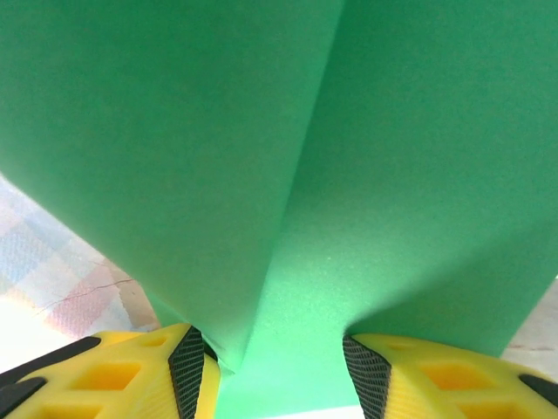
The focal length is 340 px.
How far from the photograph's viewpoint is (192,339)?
8.3 cm

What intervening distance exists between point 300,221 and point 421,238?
0.074ft

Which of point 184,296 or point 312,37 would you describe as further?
point 184,296

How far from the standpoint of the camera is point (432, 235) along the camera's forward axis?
62mm

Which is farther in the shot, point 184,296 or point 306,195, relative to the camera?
point 184,296

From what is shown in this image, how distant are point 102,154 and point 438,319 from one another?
76 millimetres

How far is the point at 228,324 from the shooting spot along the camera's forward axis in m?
0.09

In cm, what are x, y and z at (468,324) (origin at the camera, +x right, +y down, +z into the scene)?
(4.1, 2.4, 7.2)

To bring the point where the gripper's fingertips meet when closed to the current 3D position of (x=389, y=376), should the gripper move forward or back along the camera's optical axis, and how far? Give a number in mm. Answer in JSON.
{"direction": "back", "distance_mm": 26}

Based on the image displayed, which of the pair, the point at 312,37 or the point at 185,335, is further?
the point at 185,335

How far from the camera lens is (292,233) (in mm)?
68

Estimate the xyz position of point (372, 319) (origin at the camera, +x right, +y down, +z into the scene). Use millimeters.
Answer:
(22, 25, 77)

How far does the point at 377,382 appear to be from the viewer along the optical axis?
74mm

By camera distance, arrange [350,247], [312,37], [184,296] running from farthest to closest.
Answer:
[184,296], [350,247], [312,37]

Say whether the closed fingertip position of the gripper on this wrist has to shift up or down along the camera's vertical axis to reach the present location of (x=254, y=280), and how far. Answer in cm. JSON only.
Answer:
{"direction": "up", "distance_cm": 1.9}

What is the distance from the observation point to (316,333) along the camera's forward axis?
8.4 cm

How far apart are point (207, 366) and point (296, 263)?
2.09 inches

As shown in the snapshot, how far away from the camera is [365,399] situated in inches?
3.36

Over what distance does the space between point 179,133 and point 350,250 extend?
0.04 meters

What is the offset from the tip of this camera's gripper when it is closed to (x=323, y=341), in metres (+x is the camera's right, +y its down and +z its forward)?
(0.011, -0.002, -0.007)

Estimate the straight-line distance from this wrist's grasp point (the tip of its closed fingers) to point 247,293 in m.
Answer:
0.02

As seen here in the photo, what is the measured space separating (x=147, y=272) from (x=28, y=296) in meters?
0.08

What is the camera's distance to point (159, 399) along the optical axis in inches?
2.46

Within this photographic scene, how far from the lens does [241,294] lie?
0.269 feet

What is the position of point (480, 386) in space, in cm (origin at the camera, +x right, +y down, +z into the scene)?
(3.7, 3.2, 6.1)

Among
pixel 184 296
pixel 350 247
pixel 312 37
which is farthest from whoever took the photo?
pixel 184 296
